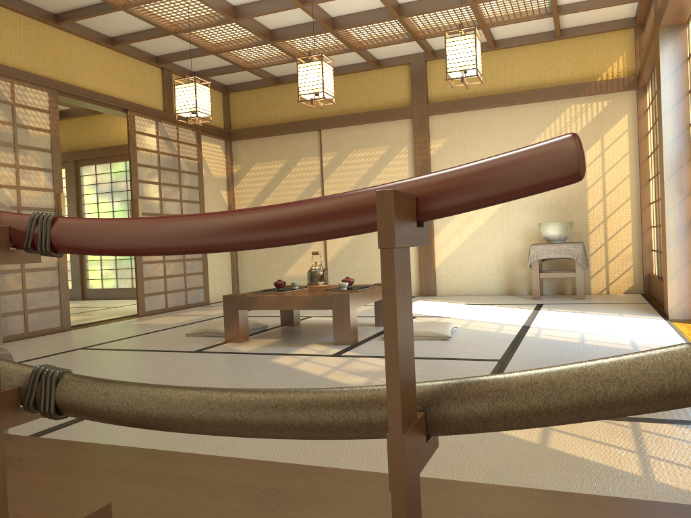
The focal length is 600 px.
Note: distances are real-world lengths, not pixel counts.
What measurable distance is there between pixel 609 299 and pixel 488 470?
4.88 m

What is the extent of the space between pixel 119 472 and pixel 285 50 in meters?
5.98

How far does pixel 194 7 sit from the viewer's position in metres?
5.54

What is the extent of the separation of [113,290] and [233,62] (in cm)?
427

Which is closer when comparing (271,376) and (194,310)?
(271,376)

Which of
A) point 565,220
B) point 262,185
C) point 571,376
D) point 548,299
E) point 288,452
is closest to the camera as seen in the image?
point 571,376

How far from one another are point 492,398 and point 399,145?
7036 millimetres

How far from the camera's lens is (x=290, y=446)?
2.04m

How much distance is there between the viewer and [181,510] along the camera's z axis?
127 cm

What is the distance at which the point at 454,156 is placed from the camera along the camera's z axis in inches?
287

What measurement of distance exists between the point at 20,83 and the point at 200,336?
2.77 meters

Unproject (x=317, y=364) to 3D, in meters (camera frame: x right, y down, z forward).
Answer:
(-0.16, 0.61, 3.43)

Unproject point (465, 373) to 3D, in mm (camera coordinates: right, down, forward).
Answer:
(603, 579, 3013)

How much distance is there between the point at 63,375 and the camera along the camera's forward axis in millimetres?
970

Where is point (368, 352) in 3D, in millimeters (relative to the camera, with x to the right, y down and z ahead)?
(141, 584, 3741)

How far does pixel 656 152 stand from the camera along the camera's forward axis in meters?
5.81

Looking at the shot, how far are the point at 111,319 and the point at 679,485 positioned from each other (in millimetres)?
5941

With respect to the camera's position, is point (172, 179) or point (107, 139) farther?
point (107, 139)

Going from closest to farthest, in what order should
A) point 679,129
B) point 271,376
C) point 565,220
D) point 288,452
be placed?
point 288,452
point 271,376
point 679,129
point 565,220

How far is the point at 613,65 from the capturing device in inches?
260

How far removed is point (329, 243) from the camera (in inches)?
313

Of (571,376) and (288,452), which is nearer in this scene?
(571,376)

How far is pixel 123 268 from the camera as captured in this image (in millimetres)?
9274
